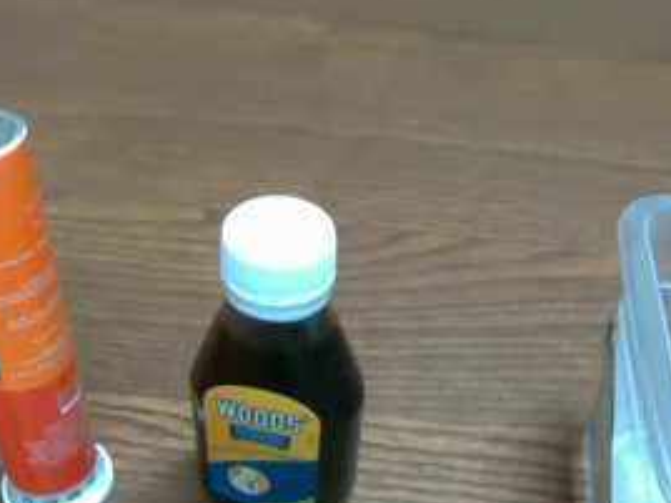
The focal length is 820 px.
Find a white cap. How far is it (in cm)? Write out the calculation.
Location: (276, 228)
Endpoints: (277, 196), (277, 321)
Apparent size = 321 − 196 = 125 px
Real size ≈ 3.3 cm
Distance from the camera = focal length × real size ÷ apparent size = 820 × 3.3 ÷ 125 = 21.6 cm
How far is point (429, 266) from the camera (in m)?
0.383
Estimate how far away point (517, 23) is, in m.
0.586
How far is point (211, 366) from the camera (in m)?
0.228
